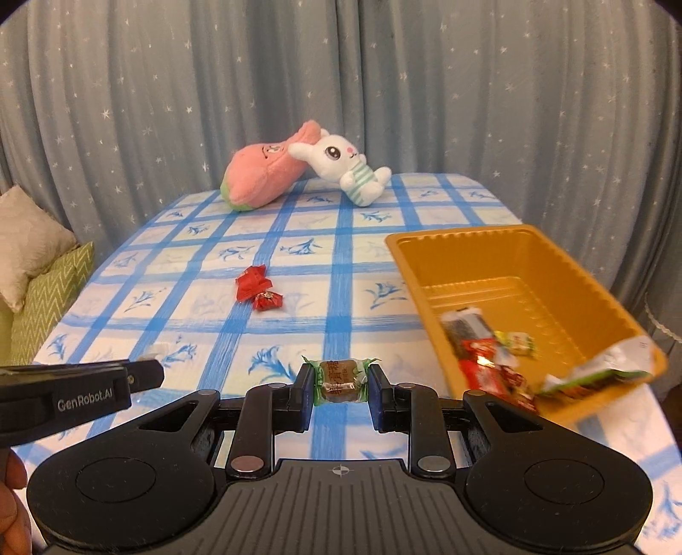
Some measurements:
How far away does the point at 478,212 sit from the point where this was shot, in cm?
54 cm.

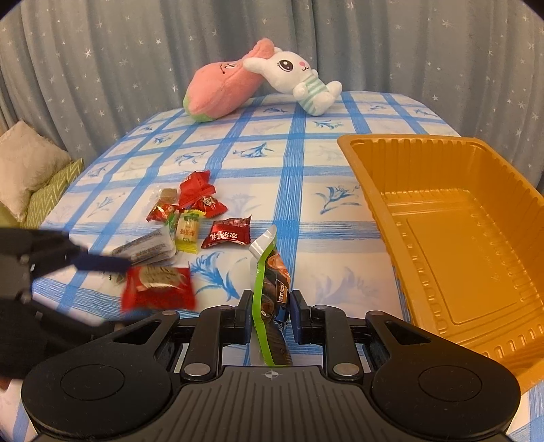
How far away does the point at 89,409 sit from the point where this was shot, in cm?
3 cm.

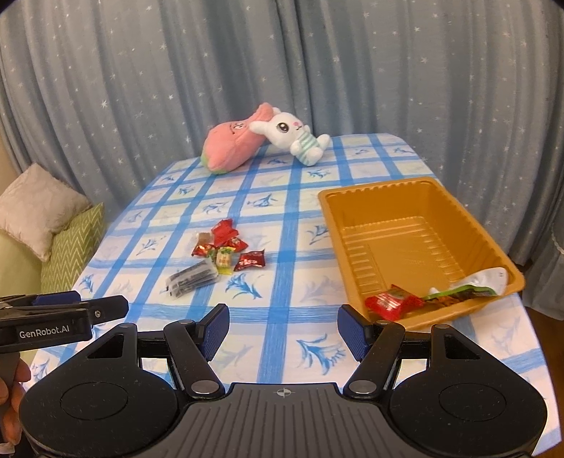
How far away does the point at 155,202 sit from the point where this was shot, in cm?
66 cm.

